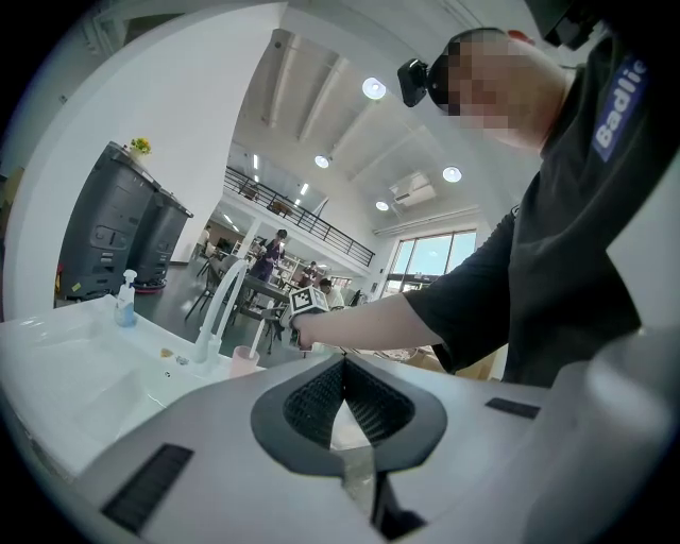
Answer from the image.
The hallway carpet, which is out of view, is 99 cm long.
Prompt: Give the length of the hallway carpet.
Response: The hallway carpet is 99 cm long.

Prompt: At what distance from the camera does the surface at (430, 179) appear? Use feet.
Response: 15

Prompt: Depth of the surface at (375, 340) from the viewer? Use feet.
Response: 1

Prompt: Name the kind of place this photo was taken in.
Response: It was taken indoors, in a large open room with a high ceiling and a white sink in it.

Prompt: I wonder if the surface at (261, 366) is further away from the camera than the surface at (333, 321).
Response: Yes

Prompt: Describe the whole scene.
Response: A person in a black T-shirt with a device strapped to their head reaches an arm out beside a white sink, with a black and grey gripper in the foreground. A pump bottle, a curved faucet and a pink cup are at the sink, and two large dark machines stand against the wall on the left. Behind them is a bright, high-ceilinged room with other people, tables, a railed upper level and a large window.

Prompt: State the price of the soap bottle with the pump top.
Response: Can't tell from the photo.

